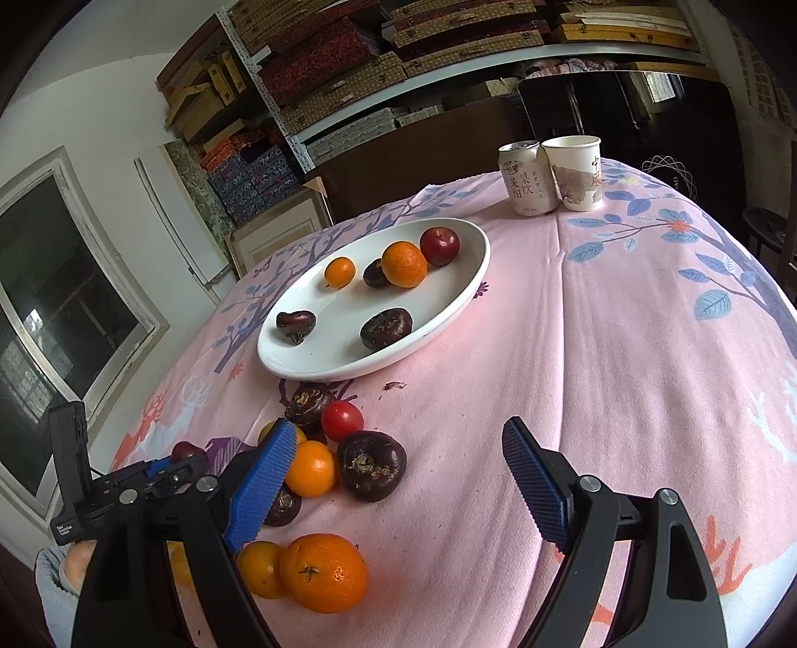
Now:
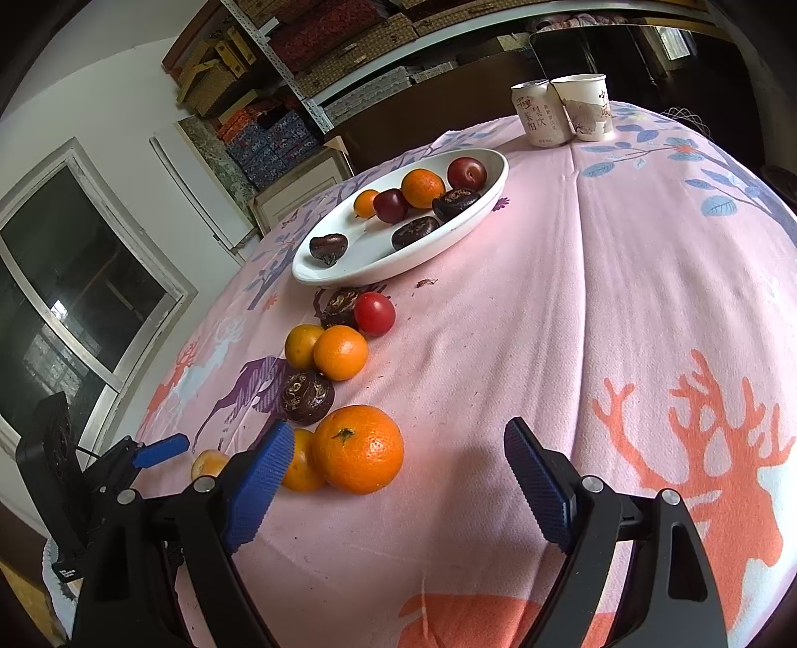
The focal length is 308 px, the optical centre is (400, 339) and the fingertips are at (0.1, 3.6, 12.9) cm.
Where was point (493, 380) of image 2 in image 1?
[458, 515]
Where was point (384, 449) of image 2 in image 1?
[348, 584]
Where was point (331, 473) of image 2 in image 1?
[298, 597]
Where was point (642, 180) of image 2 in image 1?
[632, 269]
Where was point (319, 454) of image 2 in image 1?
[286, 577]
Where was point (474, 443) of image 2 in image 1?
[435, 577]
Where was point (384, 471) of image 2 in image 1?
[348, 601]
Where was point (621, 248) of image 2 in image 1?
[605, 362]
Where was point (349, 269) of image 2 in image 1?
[314, 368]
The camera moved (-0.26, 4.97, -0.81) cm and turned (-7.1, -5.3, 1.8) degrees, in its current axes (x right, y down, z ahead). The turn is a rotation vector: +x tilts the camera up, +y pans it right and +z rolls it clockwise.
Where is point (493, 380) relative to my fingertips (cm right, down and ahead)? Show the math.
Match in image 1: (458, 515)
Lens distortion: too large to triangulate
Depth by eye: about 15.1 cm
Right of the camera: about 4.8 cm
Down from the camera: about 2.1 cm
From the fingertips = (right, down, depth) - fingertips = (4.8, 2.1, 15.1) - (0.1, 3.6, 12.9) = (4.7, -1.5, 2.2) cm
Between the fingers? no
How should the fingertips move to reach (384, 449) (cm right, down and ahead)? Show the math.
Match in image 1: (348, 584)
Lens distortion: too large to triangulate
Depth by eye: about 12.7 cm
Right of the camera: about -0.7 cm
Down from the camera: about 4.7 cm
From the fingertips = (right, down, depth) - fingertips = (-0.7, 4.7, 12.7) - (0.1, 3.6, 12.9) = (-0.8, 1.1, -0.2) cm
Between the fingers? yes
